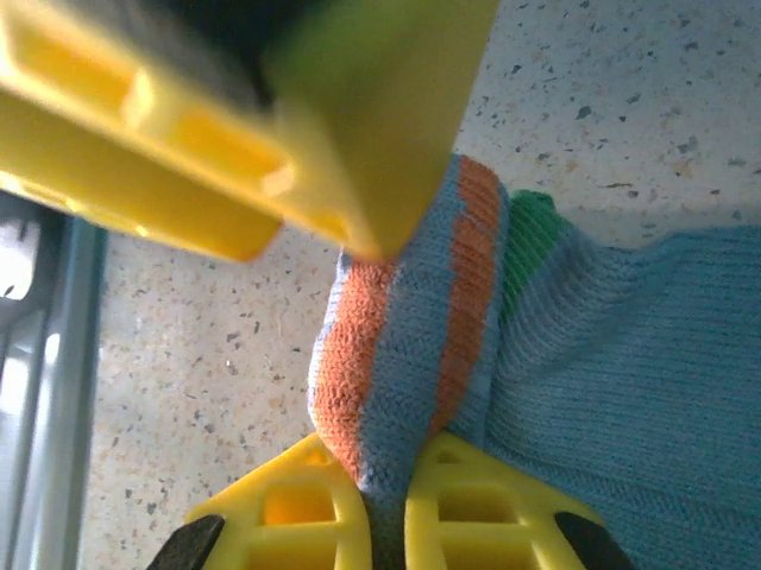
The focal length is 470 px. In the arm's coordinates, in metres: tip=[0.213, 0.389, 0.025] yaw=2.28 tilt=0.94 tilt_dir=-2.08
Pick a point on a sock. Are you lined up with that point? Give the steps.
Sock: at (598, 367)
Spot straight below the gripper: (389, 462)
Offset right in the image ~ 0.041 m
Offset up in the image ~ 0.019 m
Image right, in the arm's axes = (cos(yaw), sin(yaw)) = (cos(2.28), sin(2.28)) = (-0.651, 0.759)
Image up, in the arm's axes = (-sin(yaw), cos(yaw)) = (-0.759, -0.651)
Move = offset right * image right + offset up * image up = 0.041 * (-0.651, 0.759) + 0.019 * (-0.759, -0.651) = (-0.041, 0.019) m
Goal = tip + move = (0.213, 0.389) + (-0.041, 0.019) = (0.172, 0.408) m
Length of the move = sqrt((-0.041)**2 + 0.019**2) = 0.045 m
Lined up (within 0.02 m)? 0.045 >= 0.02, so no
